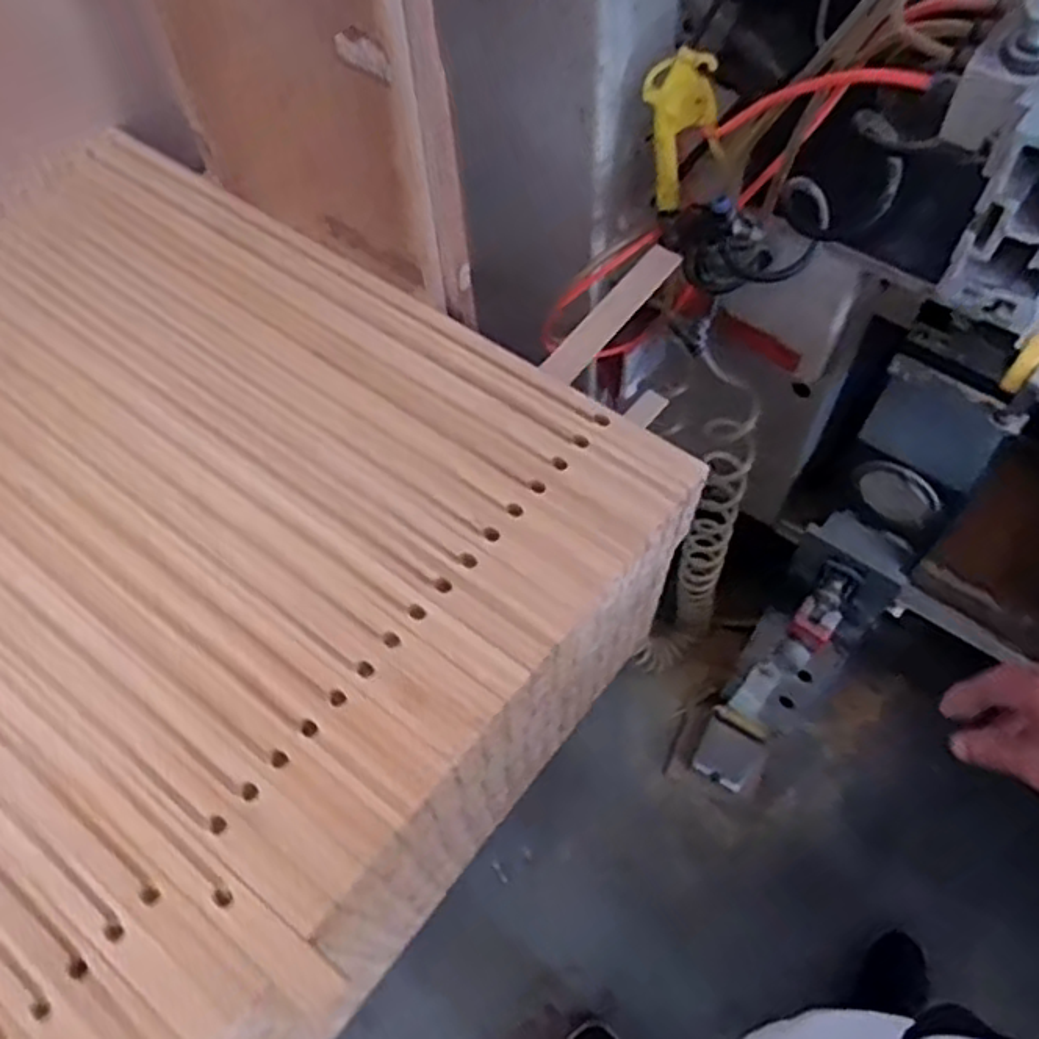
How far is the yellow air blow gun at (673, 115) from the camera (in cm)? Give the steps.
Edge pixels: (670, 55), (677, 210)
True size ≈ 13.3 cm
Size in the image = sqrt((677 - 670)^2 + (210 - 55)^2) = 155 px
Focal length ≈ 890 px
Distance from the camera = focal length * true size / size in the image = 890 * 13.3 / 155 = 76.4 cm
